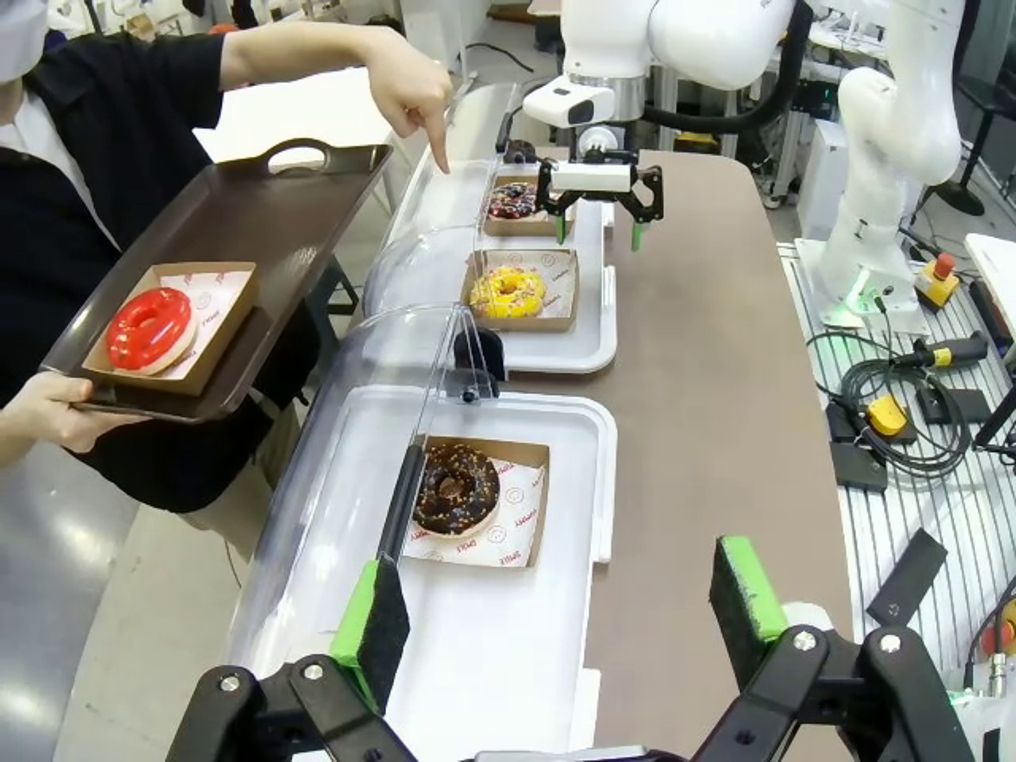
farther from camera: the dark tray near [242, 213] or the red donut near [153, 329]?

The dark tray is the more distant one.

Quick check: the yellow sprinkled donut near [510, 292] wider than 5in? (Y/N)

N

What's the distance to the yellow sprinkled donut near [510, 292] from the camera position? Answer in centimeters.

Estimated at 70.8cm.

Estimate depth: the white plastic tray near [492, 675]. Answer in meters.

Depth: 0.443m.

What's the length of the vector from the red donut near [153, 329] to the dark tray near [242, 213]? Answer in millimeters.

About 192mm, straight-line.

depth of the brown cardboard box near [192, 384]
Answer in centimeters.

Depth: 37.8cm.

